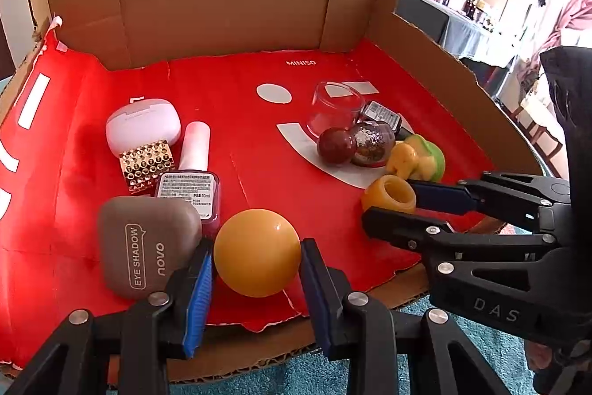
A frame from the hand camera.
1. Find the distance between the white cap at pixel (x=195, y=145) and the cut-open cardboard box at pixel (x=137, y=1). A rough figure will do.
16 centimetres.
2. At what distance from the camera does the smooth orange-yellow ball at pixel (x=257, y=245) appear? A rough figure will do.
11 centimetres.
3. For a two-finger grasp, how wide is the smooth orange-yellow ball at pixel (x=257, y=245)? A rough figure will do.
4 centimetres.
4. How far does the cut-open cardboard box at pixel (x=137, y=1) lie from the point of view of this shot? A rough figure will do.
19 centimetres.
